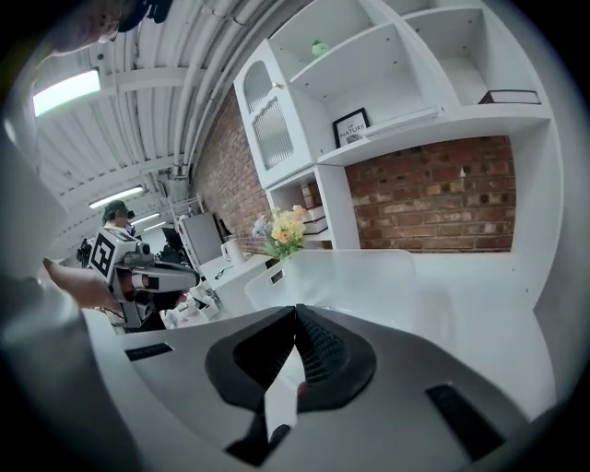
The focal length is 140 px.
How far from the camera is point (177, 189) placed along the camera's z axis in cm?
302.4

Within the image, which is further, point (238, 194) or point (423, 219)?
point (238, 194)

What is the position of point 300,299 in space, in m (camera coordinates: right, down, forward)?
(0.019, 0.242, 0.521)

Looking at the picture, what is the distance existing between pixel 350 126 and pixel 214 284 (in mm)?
1385

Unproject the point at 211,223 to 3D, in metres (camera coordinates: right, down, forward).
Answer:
(-1.478, -0.247, 2.214)

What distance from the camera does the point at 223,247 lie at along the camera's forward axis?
1287mm

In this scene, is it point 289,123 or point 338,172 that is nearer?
point 289,123

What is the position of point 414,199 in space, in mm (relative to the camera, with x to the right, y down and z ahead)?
(506, -163, 480)

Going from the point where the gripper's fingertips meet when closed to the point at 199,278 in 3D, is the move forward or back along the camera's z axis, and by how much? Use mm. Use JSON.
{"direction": "forward", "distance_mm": 88}

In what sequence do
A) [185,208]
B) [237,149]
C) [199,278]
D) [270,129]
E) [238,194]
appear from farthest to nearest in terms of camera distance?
[185,208]
[238,194]
[237,149]
[270,129]
[199,278]

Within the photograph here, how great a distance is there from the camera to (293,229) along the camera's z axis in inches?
19.10

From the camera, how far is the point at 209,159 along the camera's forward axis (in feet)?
5.642

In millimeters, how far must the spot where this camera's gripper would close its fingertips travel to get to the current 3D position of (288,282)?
378

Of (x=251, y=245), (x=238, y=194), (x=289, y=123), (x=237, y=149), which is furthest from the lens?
(x=251, y=245)

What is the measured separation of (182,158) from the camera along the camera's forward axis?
1914 mm

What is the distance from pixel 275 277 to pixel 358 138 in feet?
1.980

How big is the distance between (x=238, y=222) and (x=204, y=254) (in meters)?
1.028

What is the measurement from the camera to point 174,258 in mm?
2951

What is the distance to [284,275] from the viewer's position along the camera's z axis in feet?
1.498

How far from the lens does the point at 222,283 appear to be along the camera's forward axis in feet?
3.402

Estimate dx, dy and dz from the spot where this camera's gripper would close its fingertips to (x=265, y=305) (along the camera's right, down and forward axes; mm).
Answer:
(-83, 144, 268)

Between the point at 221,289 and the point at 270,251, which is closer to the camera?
the point at 270,251

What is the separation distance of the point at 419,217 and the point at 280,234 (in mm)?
597

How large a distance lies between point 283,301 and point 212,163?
2.145 meters

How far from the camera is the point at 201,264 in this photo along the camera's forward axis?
2.058 m

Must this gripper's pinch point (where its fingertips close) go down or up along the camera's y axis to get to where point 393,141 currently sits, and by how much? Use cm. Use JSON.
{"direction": "up", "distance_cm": 32.2}

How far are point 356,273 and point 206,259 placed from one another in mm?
2442
